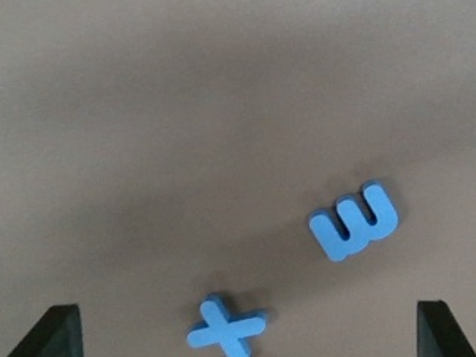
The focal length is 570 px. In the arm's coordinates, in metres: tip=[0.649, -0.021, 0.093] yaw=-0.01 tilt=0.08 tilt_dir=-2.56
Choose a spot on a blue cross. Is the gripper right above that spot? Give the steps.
Blue cross: at (227, 328)
Going straight down, the gripper lands at: (275, 202)
Gap right in the image ≈ -0.022 m
Gap up in the image ≈ -0.059 m
Image right, in the arm's axes = (cos(yaw), sin(yaw)) = (cos(-0.01), sin(-0.01)) = (1.000, -0.010)
Image up, in the arm's axes = (-sin(yaw), cos(yaw)) = (0.010, 1.000)
Move = gap right × image right + gap up × image up = -0.022 × (1.000, -0.010) + (-0.059) × (0.010, 1.000) = (-0.023, -0.059) m
Goal = tip + move = (0.649, -0.021) + (-0.023, -0.059) = (0.626, -0.080) m
Distance to move = √((-0.023)² + (-0.059)²) = 0.063 m
Lined up (within 0.02 m)? 0.063 ≥ 0.02, so no
